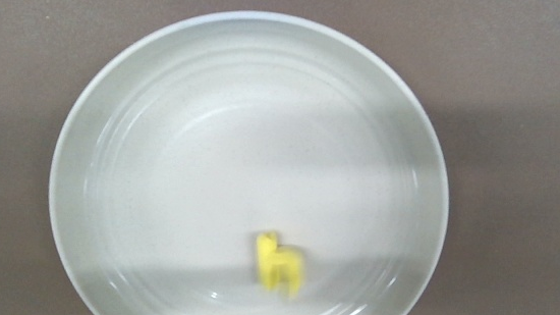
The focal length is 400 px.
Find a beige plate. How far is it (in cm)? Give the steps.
Pixel: (162, 121)
Edges: (60, 133), (436, 259)
Apparent span = √((436 - 60)² + (259 - 133)²) = 397 px
True span ≈ 19.4 cm
Distance from the camera = focal length × true span / apparent span = 400 × 19.4 / 397 = 19.5 cm
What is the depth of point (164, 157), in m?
0.202
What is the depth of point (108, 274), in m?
0.215
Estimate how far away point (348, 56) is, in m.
0.177
